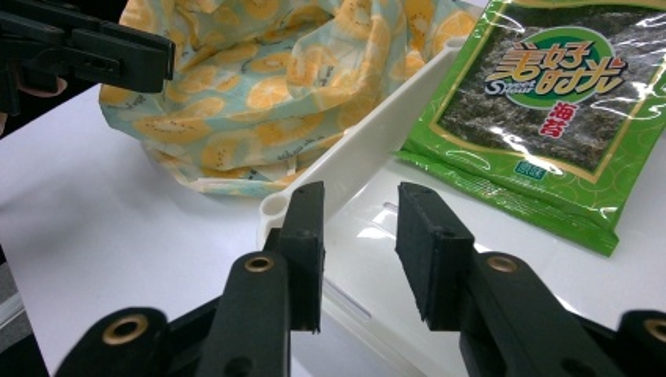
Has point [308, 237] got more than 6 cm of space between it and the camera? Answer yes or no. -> yes
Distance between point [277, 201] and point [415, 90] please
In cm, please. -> approx. 11.2 cm
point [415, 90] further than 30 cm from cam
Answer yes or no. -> no
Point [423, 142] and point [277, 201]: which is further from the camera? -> point [423, 142]
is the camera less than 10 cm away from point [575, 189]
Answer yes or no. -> no
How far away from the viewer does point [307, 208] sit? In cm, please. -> approx. 9.0 cm
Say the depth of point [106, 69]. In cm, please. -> approx. 16.9 cm
